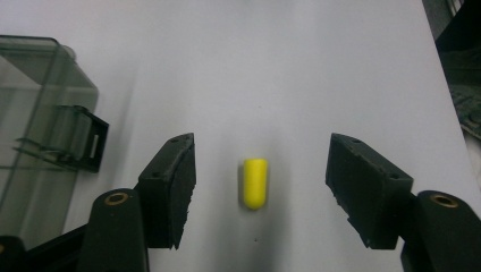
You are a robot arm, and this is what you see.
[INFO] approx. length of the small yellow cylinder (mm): 25
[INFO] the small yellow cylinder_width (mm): 11
